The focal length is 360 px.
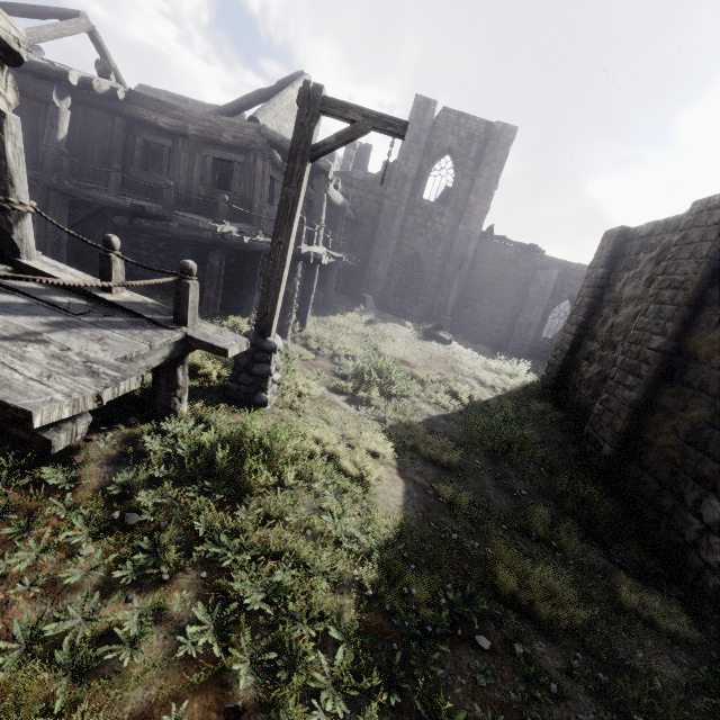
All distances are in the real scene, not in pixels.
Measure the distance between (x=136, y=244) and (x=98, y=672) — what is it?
13.1 meters

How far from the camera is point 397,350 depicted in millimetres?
13125

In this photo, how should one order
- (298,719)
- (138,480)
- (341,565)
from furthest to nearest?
(138,480) > (341,565) > (298,719)

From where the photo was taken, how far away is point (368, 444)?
19.3ft

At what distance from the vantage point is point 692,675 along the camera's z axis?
3506 millimetres

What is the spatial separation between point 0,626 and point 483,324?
77.0 feet

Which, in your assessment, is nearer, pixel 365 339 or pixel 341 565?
pixel 341 565

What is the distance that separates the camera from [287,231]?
17.4 feet

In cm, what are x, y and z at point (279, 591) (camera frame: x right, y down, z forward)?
(-67, 191, 298)

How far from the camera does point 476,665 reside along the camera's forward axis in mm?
2867

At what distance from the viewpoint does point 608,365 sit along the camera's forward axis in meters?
9.97

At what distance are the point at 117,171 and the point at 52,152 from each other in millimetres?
1756

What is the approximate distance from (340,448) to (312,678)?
116 inches

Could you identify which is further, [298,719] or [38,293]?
[38,293]

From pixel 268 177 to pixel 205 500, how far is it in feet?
35.4

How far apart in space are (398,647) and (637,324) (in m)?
9.25

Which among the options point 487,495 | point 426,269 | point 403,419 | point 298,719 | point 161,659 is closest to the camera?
point 298,719

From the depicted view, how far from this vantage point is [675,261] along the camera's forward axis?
26.3 ft

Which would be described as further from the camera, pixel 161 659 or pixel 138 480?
pixel 138 480

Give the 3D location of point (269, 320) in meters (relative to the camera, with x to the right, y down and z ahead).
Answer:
(-1.42, -0.63, 5.65)

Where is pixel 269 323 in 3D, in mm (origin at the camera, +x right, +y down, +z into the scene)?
(-1426, -576, 5668)

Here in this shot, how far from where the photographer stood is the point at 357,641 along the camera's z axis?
2621mm

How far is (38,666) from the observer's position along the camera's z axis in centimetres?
199
